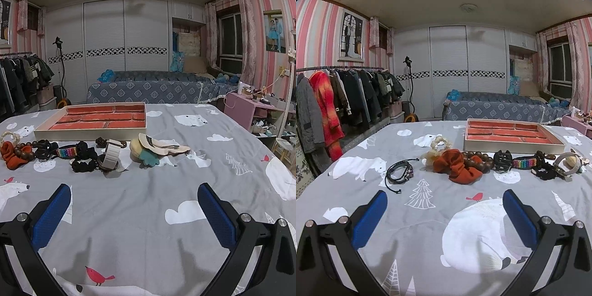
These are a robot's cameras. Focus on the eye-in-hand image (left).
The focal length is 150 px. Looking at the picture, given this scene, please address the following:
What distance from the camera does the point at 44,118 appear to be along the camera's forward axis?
0.526m

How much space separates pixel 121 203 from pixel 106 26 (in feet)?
12.128

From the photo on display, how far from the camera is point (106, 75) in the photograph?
2.575 m

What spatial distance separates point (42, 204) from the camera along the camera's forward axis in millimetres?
71

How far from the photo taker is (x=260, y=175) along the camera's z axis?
25.4 centimetres

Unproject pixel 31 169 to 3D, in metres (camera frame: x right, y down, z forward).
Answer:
(-0.254, 0.051, 0.266)

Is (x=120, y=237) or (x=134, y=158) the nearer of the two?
(x=120, y=237)

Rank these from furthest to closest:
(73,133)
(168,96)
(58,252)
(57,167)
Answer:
(168,96) → (73,133) → (57,167) → (58,252)

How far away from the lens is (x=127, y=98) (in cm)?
156.2

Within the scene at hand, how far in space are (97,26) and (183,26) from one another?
6.808 feet

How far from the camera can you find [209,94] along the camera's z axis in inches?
65.77

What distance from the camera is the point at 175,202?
0.219 m

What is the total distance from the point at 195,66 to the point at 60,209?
3.912 meters

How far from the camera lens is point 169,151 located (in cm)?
32.1

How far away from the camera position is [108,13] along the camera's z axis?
2362 millimetres

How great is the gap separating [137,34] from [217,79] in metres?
2.078

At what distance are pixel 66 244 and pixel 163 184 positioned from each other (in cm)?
17.7

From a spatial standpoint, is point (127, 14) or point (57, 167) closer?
point (57, 167)

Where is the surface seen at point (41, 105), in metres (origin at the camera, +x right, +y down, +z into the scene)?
(-1.962, -0.795, 2.300)

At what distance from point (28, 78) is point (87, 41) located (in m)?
1.827

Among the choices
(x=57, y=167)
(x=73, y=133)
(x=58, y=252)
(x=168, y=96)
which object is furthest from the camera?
(x=168, y=96)

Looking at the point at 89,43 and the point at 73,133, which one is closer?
the point at 73,133

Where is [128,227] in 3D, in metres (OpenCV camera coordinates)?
(-0.023, 0.104, 0.181)
